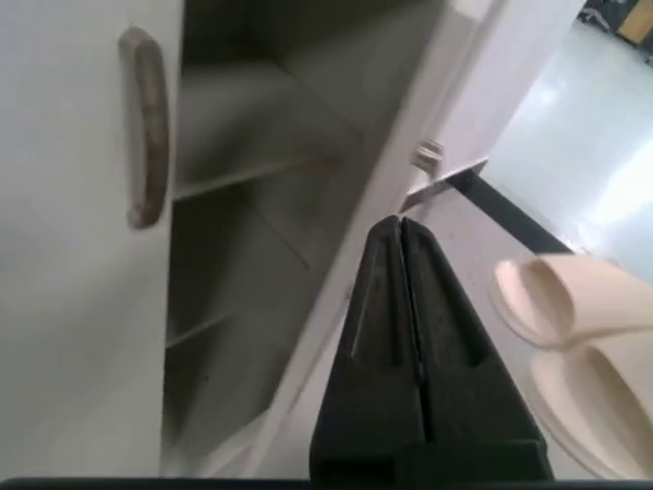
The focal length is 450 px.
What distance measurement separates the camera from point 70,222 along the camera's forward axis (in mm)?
209

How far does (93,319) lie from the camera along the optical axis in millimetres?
255

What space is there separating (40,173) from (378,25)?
1.010 ft

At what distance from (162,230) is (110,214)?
0.04 metres

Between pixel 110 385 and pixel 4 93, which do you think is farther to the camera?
pixel 110 385

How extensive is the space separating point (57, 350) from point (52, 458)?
0.336ft

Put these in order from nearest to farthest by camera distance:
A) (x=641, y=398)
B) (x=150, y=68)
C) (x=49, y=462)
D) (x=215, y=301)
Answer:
(x=150, y=68) < (x=641, y=398) < (x=49, y=462) < (x=215, y=301)

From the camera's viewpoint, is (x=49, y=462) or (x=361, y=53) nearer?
(x=49, y=462)

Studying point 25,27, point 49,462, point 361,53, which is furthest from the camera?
point 361,53

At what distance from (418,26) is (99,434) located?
39.6 cm

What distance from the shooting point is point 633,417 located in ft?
0.81

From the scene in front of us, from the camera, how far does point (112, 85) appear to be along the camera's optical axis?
18.7 centimetres

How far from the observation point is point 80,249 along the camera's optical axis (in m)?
0.22

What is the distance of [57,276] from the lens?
0.725ft

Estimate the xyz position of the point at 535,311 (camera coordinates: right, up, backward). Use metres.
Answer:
(0.153, -0.049, -0.315)

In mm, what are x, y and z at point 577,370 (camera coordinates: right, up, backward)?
(162, -82, -274)

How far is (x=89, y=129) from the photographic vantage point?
0.19 meters

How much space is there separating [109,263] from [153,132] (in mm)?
77

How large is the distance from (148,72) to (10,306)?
0.12 meters

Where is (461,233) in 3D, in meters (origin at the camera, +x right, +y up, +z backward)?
(0.468, 0.039, -1.521)

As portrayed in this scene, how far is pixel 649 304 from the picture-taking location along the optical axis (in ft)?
0.98

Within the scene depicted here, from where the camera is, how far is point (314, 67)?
46.4 cm

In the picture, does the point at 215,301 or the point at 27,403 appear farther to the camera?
the point at 215,301
